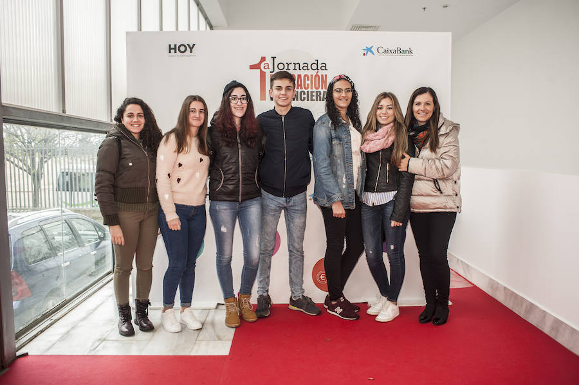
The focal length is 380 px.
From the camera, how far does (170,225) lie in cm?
234

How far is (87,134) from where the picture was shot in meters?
3.28

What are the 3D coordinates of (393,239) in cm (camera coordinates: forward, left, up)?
(257, -71, -32)

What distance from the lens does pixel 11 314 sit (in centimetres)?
212

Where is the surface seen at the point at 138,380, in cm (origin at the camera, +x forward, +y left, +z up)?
(196, 78, -98)

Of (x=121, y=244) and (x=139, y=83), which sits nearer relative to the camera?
(x=121, y=244)

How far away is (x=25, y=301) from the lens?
249 centimetres

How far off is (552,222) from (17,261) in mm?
3470

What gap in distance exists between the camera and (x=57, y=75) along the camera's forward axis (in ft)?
8.63

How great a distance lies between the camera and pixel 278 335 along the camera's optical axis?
245 centimetres

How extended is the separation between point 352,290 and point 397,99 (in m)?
1.49

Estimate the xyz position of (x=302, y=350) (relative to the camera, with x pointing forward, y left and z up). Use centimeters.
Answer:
(226, -8, -94)

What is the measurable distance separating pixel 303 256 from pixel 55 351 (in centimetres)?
165

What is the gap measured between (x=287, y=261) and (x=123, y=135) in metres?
1.48

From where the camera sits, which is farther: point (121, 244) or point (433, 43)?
point (433, 43)

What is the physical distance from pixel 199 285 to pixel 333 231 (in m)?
1.18

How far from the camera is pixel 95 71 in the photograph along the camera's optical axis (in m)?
3.19

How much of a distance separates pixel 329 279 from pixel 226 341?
2.64 ft

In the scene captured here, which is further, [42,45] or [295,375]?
[42,45]

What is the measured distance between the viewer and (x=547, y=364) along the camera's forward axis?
2.10m

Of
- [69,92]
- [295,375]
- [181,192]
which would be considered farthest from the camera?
[69,92]

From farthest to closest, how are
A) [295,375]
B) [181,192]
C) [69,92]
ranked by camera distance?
[69,92], [181,192], [295,375]

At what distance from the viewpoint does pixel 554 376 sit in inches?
78.2
